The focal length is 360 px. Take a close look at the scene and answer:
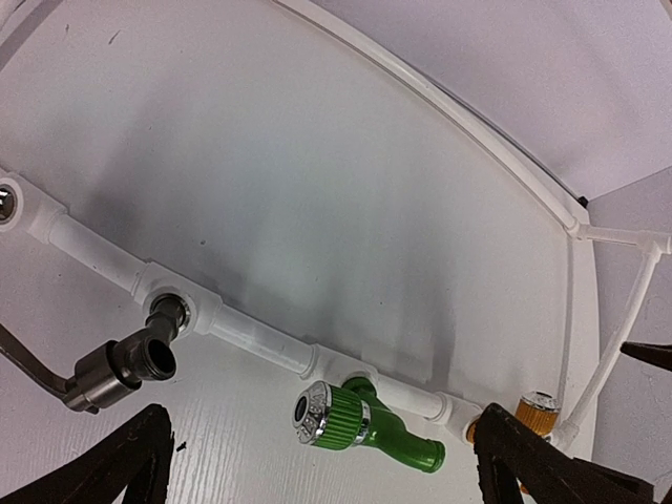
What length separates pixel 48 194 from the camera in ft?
0.778

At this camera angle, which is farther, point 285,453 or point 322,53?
point 322,53

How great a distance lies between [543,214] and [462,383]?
1.238 feet

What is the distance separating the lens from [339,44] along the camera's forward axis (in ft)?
1.474

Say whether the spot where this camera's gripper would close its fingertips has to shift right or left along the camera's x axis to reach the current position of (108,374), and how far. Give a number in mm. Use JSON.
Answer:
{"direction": "left", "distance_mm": 95}

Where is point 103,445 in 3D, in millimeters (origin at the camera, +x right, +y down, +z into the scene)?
(-54, 48, 65)

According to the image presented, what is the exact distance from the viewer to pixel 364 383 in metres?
0.254

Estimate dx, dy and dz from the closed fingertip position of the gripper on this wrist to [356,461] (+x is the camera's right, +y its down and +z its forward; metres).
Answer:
(0.027, 0.150, 0.199)

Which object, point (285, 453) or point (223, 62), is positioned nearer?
point (285, 453)

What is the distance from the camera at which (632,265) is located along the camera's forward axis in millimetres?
590

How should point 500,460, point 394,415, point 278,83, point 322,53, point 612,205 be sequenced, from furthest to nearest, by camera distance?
point 612,205, point 322,53, point 278,83, point 394,415, point 500,460

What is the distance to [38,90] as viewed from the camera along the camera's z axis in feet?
0.814

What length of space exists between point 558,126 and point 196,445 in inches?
29.74

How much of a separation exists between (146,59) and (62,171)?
0.503ft

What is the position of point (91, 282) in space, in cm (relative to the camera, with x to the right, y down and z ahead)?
(-18.5, 2.9, 23.9)

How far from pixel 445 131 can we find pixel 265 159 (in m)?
0.294

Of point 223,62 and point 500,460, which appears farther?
point 223,62

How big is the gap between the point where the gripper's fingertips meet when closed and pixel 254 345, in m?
0.180

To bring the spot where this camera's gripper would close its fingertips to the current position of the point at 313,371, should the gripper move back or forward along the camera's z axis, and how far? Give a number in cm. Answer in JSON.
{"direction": "forward", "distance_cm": 18.2}

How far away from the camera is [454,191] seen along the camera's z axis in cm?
46.1

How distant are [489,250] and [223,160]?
36.4cm

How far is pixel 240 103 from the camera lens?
0.348 meters

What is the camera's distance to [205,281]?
0.284 meters

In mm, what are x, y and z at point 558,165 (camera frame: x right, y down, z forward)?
(512, -178, 667)

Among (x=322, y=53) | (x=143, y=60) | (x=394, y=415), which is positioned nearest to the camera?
(x=394, y=415)

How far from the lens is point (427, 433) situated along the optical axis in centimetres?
33.6

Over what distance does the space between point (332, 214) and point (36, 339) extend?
0.295m
